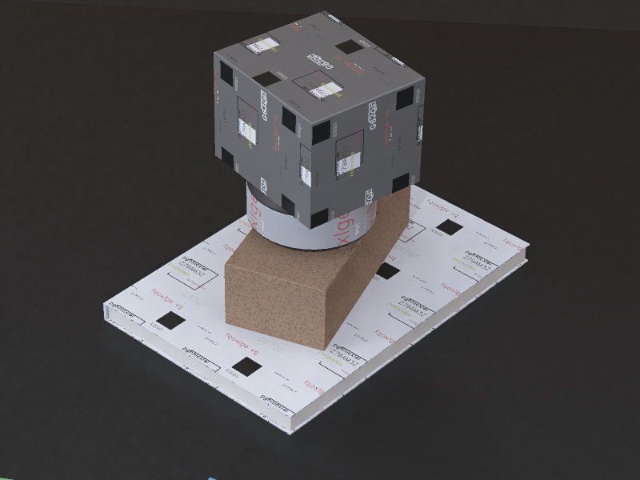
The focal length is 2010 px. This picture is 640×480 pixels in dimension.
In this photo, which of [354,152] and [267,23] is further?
[267,23]

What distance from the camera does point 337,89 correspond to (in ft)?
4.054

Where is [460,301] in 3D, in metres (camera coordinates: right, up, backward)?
(0.094, -0.041, -1.348)

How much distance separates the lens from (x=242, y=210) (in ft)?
4.722

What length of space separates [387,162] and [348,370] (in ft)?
0.441

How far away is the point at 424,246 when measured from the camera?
4.536ft

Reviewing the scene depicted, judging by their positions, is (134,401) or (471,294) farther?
(471,294)

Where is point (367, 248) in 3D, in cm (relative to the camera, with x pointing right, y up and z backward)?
(3.1, -0.6, -132.3)

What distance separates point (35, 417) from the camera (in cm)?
125.7

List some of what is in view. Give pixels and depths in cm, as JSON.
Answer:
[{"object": "box", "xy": [318, 118], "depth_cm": 120.9}]

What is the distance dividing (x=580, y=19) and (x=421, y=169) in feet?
5.250

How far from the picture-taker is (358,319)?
1.317 meters

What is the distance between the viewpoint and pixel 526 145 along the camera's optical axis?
1.513 m

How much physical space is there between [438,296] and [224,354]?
6.05 inches

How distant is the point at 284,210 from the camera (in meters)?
1.274

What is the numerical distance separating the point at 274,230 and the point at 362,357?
0.099 meters

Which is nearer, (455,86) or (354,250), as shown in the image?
(354,250)

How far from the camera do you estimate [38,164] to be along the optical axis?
4.858 feet
